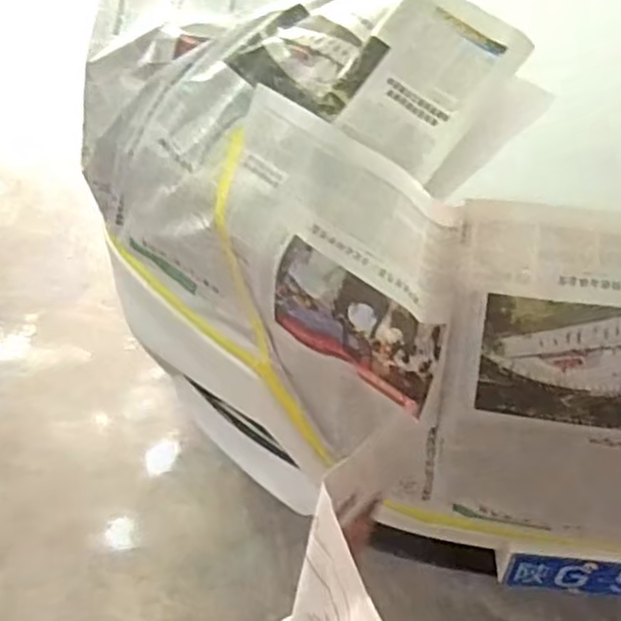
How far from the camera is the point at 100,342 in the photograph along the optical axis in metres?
2.01

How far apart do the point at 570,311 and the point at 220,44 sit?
53.2cm

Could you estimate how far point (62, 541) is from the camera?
1.61 meters

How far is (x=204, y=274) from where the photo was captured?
2.940 feet

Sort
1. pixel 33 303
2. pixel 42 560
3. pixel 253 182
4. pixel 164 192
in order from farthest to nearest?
pixel 33 303 > pixel 42 560 > pixel 164 192 > pixel 253 182

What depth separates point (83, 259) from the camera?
2.18m

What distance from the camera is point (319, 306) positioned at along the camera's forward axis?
736mm

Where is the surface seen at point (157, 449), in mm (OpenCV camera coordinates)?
(-366, 333, 1721)

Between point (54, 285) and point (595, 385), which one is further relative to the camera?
point (54, 285)

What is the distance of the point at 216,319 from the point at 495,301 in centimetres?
38.7

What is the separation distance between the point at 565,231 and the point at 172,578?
1253mm

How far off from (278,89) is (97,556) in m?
1.21

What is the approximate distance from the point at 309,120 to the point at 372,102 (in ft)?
0.24

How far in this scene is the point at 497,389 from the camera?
2.324 ft

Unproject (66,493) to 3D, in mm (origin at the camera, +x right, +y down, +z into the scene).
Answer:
(-568, 427, 1693)

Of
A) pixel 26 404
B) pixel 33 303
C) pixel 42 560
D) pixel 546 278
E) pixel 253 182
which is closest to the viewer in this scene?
pixel 546 278

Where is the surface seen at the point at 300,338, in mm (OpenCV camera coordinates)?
(-11, 31, 793)

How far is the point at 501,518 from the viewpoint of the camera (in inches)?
36.26

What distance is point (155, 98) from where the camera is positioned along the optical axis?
875 millimetres

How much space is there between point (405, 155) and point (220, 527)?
1140mm

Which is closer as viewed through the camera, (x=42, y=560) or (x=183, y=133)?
(x=183, y=133)

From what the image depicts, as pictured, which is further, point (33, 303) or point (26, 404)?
point (33, 303)

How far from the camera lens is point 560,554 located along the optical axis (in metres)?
0.95
